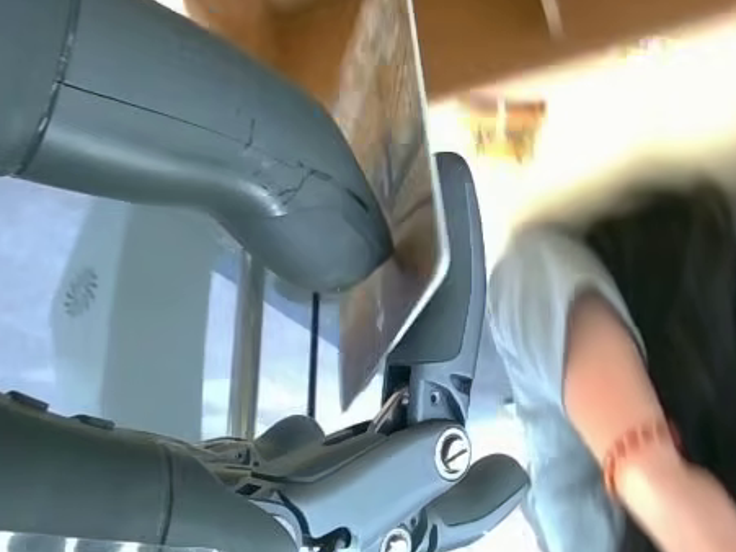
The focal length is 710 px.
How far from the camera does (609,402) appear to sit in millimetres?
403

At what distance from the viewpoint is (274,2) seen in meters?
0.25

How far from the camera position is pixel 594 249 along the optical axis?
0.51m

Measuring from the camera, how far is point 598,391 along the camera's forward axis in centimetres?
40.9

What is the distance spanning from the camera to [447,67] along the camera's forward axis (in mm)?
208

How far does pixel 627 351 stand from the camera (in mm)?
419

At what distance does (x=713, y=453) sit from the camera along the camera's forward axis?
41.8 cm
